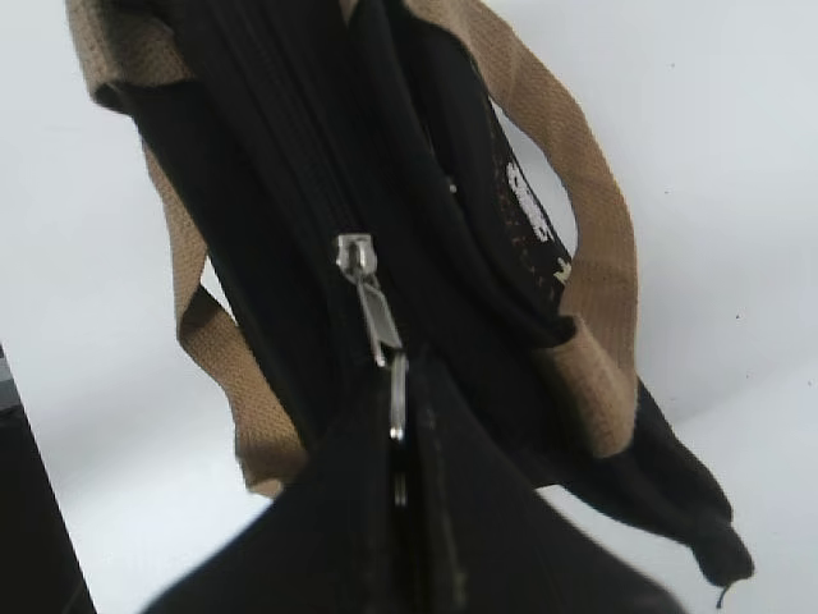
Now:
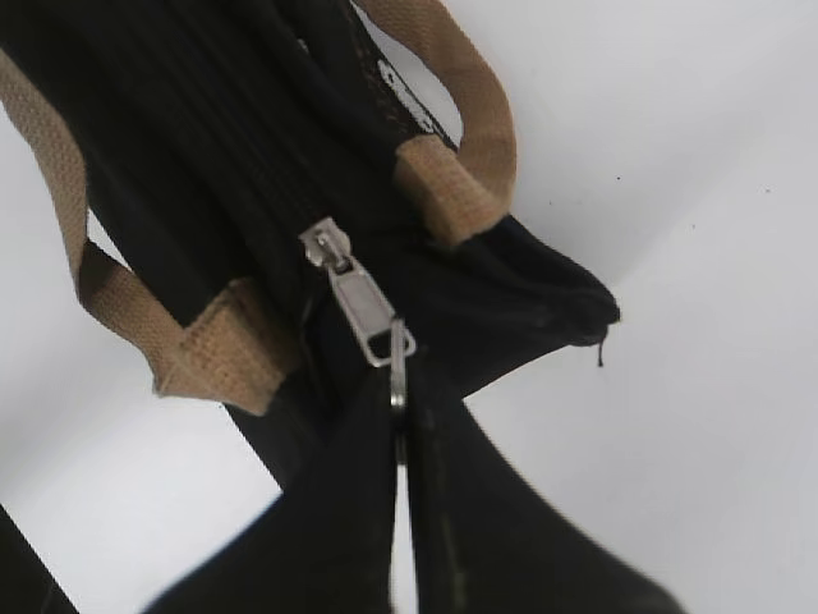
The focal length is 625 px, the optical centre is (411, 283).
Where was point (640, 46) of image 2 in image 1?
[771, 195]
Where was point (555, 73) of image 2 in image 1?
[678, 204]
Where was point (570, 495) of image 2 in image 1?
out of view
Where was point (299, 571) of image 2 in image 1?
on the gripper
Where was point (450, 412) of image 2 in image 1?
on the gripper
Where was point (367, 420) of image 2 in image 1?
on the gripper
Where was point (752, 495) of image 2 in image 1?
out of view
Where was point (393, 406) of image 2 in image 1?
on the gripper
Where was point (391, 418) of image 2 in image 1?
on the gripper
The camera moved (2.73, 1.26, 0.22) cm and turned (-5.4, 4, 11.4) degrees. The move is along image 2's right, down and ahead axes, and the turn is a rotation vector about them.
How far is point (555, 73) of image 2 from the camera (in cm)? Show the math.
Match in image 1: (678, 204)
Lens distortion: small
Corrected for the turn = (678, 204) rotated by (5.4, -4, -11.4) degrees = (607, 99)
Disparity in x = 607 − 555 = 52 px
Pixels from centre = 607 − 411 = 196 px
Depth = (focal length × move right − pixels from centre × move ahead) ÷ disparity = (625 × 2.73 − 196 × 0.22) ÷ 52 = (1706.25 − 43.12) ÷ 52 = 1663.13 ÷ 52 = 32.0 cm
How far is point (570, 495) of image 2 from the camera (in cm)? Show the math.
Match in image 1: out of view, so can't triangulate
Depth by eye ≈ 33.0 cm
